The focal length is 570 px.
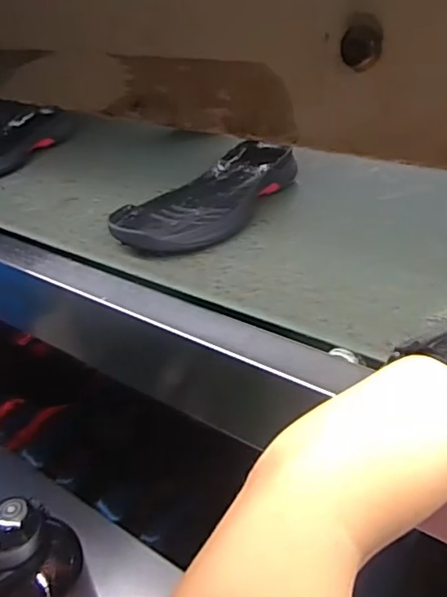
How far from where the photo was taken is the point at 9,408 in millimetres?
1319

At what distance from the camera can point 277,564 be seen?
0.709ft

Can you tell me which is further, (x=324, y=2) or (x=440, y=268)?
(x=440, y=268)

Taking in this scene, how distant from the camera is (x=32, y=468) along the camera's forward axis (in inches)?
37.81

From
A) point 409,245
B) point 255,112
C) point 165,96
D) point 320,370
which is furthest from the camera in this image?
point 409,245

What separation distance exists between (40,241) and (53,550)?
33.7cm

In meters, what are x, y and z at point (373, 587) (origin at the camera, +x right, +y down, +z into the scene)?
(0.183, 0.352, 0.705)

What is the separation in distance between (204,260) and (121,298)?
0.357ft

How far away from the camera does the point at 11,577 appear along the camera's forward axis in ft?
1.889

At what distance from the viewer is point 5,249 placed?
64.2 centimetres

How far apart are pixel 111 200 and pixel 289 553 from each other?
623 millimetres

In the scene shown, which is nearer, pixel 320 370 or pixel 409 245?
pixel 320 370

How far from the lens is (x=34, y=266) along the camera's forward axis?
0.604 meters

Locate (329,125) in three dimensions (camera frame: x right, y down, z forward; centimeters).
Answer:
(3.6, -5.8, 19.0)

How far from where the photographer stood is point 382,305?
1.680 ft

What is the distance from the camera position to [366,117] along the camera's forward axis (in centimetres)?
18.1

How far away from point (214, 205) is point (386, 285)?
233 mm

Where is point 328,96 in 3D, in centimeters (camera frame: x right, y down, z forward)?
(3.5, -6.7, 18.6)

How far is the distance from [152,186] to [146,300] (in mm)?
310

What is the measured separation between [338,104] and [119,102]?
10.3 centimetres

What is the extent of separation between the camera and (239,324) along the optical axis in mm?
493

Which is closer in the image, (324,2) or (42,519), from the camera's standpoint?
(324,2)

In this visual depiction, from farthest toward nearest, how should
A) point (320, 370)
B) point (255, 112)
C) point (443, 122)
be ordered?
point (320, 370), point (255, 112), point (443, 122)
